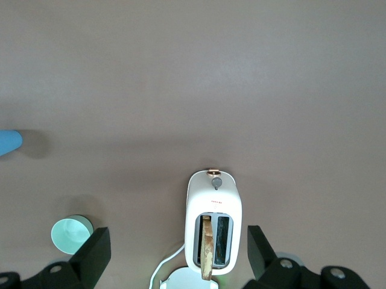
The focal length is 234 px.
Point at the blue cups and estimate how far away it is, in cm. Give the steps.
Position in the image: (9, 141)
Edges: (11, 130), (11, 151)
Span in pixels = 151 − 130 = 21 px
Physical span ≈ 6.0 cm
Depth = focal length × physical span ÷ span in pixels = 234 × 6.0 ÷ 21 = 66.9 cm
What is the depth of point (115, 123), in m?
0.66
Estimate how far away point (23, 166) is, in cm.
70.4
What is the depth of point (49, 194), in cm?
72.0
